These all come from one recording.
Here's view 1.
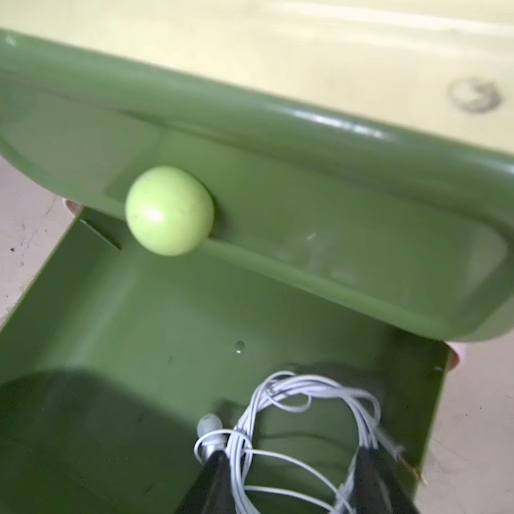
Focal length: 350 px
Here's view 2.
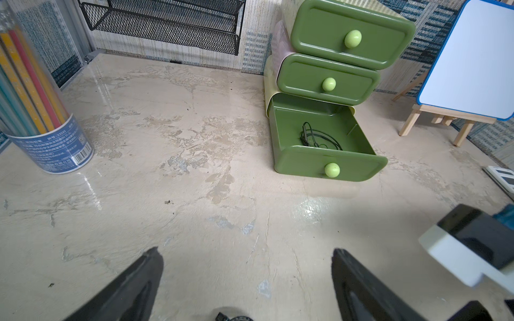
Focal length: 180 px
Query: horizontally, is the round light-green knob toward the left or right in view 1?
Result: left
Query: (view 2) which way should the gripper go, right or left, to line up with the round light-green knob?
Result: right
